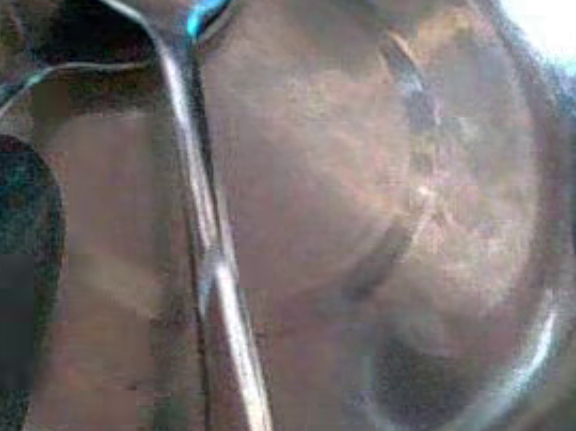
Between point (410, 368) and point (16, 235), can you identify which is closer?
point (16, 235)

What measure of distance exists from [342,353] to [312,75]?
1.94 inches

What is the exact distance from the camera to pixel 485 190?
6.10 inches

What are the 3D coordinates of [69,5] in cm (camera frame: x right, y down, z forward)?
(-3.4, -3.3, 13.2)

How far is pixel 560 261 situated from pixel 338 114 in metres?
0.047

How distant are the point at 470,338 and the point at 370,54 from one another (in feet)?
0.178

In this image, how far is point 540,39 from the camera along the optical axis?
16.2 cm

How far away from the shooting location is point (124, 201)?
13.5 centimetres

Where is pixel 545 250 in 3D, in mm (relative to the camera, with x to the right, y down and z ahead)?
(45, 6, 152)

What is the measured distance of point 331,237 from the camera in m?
0.145

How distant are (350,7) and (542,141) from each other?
0.044m

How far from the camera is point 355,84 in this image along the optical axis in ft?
0.509

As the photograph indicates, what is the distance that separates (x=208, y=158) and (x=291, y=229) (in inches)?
0.95

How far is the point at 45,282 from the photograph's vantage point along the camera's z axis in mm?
92

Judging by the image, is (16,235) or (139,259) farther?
(139,259)

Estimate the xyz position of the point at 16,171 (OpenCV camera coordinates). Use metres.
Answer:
(-0.028, -0.005, 0.088)

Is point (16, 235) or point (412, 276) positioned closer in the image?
point (16, 235)

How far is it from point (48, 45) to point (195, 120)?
2.7cm

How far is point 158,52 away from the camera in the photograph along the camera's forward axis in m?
0.132

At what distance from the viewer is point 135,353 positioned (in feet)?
0.421

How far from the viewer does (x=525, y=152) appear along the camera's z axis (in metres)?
0.158
